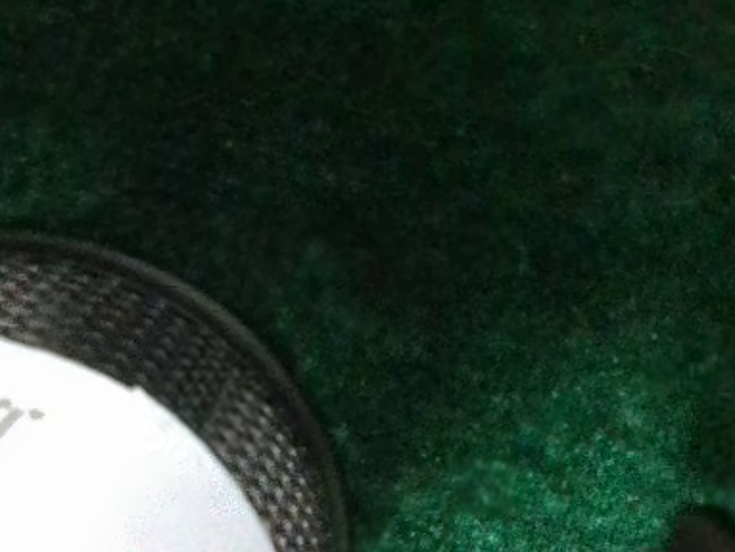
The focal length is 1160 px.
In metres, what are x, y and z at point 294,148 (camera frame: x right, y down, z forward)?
(-0.009, -0.015, 0.140)

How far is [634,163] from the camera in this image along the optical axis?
13.7 centimetres

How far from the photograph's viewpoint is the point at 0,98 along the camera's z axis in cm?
14.0

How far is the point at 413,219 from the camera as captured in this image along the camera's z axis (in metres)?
0.141

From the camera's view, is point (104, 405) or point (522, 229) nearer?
point (104, 405)

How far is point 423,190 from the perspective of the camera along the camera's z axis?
5.52 inches

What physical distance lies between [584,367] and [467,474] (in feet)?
0.067

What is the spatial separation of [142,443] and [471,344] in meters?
0.051

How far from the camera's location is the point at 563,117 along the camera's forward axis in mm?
136

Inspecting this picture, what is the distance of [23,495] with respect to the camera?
9.1 centimetres

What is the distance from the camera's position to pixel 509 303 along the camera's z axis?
14.4cm

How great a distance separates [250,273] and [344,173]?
0.057 ft

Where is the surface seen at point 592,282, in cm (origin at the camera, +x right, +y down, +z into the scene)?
(2.7, 0.1, 14.2)

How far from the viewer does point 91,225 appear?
14.3 cm

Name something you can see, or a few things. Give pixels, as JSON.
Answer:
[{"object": "mesh pen cup", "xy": [22, 474]}]

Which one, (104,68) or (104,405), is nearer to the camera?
(104,405)

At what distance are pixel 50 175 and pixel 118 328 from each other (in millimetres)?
28
